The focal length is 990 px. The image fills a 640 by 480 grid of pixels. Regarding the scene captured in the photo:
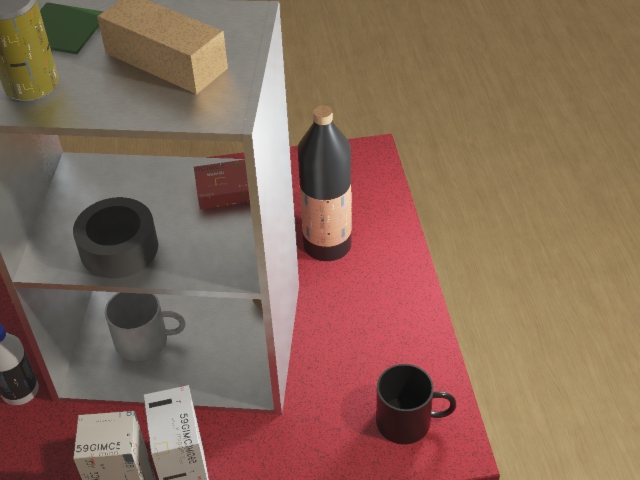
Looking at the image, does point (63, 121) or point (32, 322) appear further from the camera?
point (32, 322)

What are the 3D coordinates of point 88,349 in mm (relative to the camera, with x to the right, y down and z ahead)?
(-384, 181, 1633)

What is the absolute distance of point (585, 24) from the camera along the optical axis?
341.8 cm

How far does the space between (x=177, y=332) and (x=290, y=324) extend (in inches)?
7.33

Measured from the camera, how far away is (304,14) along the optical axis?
138.12 inches

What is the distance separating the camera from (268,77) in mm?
1232

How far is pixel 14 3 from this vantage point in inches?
43.26

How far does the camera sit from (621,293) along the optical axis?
8.546 ft

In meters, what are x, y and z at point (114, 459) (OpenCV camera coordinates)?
(-0.270, 0.288, 1.293)

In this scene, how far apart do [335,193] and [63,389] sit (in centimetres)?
54.4

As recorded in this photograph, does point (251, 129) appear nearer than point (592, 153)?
Yes

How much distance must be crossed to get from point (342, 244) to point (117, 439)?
59.7cm

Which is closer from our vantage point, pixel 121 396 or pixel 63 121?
pixel 63 121

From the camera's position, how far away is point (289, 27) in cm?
345.8

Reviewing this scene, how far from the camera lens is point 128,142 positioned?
3071 millimetres

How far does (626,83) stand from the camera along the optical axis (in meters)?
3.194

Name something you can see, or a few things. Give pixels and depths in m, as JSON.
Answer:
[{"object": "box", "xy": [221, 184], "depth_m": 1.443}]

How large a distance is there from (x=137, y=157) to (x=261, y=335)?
0.361 meters
